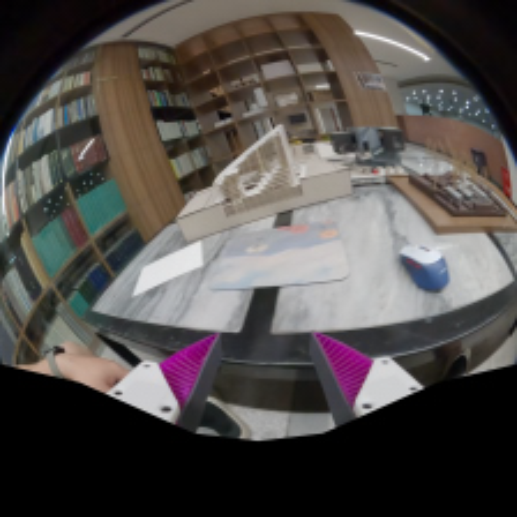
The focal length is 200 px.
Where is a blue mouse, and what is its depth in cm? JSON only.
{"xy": [425, 268], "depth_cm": 21.2}
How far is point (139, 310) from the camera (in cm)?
37.6
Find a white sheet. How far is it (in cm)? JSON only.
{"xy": [169, 271], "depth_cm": 48.2}
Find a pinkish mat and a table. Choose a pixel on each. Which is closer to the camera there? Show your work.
Pinkish mat: at (278, 257), depth: about 39.6 cm
Table: at (372, 275), depth: about 28.1 cm
Depths: 28.1 < 39.6
Closer to the camera: table
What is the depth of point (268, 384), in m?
0.597
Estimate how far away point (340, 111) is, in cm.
247.5
